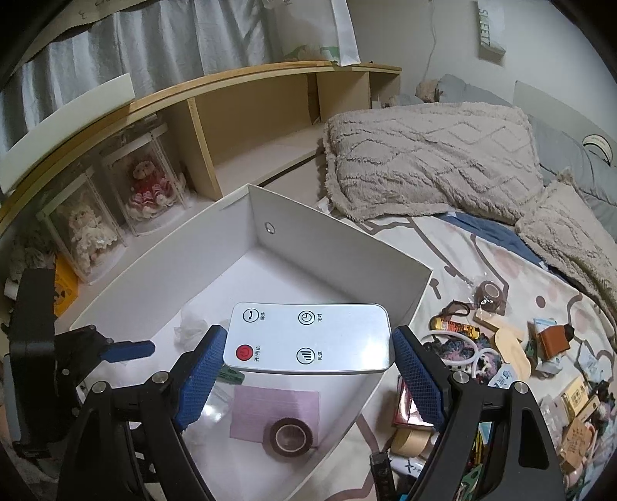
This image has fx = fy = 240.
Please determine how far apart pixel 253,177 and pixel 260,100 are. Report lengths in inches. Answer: 14.8 in
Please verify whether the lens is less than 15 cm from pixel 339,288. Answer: no
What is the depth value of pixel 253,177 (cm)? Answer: 56.9 cm
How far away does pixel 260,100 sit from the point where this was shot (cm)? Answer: 68.2 cm
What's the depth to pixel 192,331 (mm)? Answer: 249 mm
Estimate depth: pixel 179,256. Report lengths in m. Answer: 0.270 m
